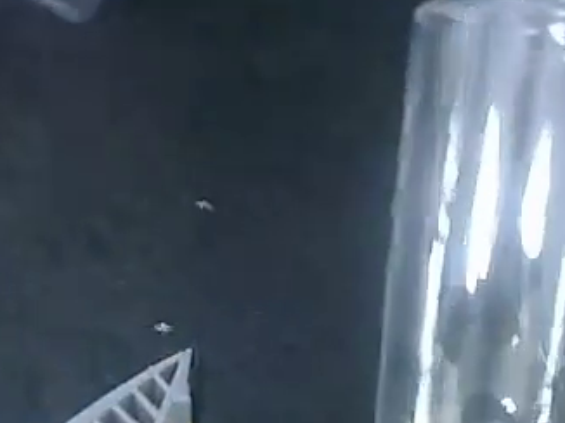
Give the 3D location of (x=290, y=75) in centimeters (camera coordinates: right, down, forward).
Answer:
(0.2, -3.0, 17.6)

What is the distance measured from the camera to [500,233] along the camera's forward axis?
0.12m

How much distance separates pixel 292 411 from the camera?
0.18 metres

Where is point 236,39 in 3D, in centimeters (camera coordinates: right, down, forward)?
(-1.0, -3.8, 17.6)

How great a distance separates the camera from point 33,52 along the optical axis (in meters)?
0.18

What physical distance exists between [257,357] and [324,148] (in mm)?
50

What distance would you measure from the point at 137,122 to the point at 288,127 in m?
0.03

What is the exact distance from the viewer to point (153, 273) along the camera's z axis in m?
0.18

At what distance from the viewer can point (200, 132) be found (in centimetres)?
17.8

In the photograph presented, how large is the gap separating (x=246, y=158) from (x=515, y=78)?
0.236 feet

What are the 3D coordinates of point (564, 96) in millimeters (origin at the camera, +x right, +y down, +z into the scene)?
(42, -17, 119)

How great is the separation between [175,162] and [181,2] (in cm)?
3.5

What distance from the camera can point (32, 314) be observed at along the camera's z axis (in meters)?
0.18

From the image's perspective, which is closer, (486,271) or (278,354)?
(486,271)

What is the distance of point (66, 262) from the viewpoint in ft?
0.60

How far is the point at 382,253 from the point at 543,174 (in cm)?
6.0

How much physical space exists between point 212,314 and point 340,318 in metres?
0.03

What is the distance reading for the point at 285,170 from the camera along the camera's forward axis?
17.7cm

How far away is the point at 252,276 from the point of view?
17.8cm

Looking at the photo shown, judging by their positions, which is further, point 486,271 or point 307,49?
point 307,49

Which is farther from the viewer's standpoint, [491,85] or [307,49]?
[307,49]
